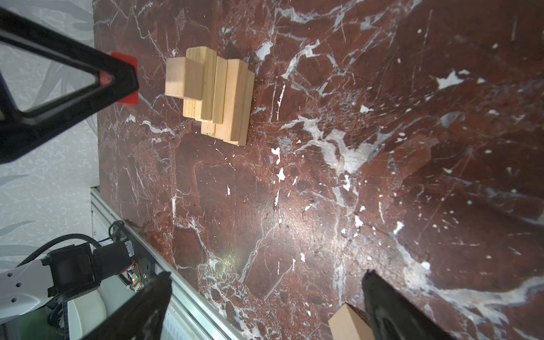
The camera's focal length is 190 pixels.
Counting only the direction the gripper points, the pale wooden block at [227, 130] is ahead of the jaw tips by fourteen centimetres.
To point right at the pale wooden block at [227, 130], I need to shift four centimetres left and three centimetres up.
